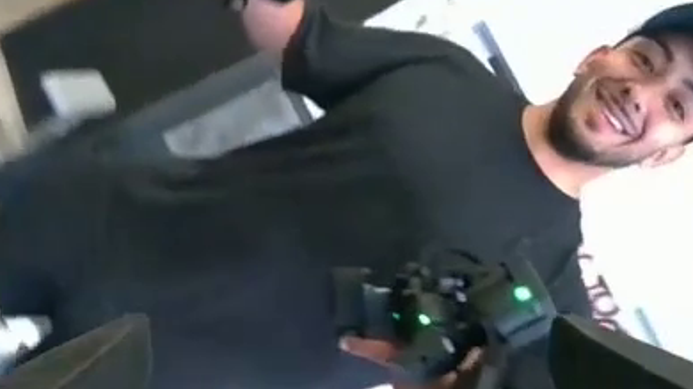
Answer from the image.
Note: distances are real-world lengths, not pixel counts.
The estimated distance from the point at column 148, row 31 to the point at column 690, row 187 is 9 feet.
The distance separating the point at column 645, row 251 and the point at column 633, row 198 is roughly 1 foot.
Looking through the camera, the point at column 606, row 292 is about 6 feet away.
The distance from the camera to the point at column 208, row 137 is 6 feet.
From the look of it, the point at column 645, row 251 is 10 feet from the camera.
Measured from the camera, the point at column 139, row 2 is 7 feet away.
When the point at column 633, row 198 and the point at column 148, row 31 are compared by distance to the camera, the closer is the point at column 148, row 31.
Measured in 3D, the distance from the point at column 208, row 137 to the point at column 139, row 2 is 2 feet.
